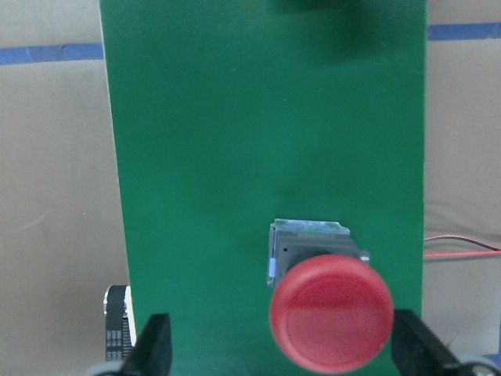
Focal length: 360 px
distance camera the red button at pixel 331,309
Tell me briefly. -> About 13.0 cm from the camera.
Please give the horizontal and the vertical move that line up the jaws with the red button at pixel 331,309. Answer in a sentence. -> The move is 1.7 cm right and 1.8 cm up.
